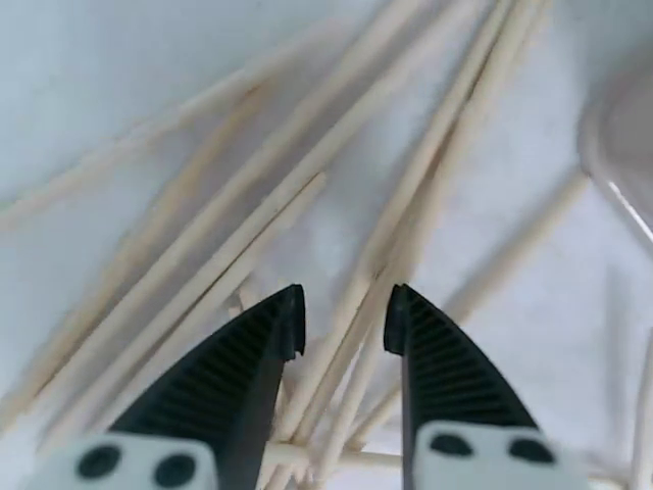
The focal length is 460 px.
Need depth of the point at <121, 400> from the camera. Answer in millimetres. 155 millimetres
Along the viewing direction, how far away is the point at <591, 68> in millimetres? 121 millimetres
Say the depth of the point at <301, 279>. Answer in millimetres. 141 millimetres
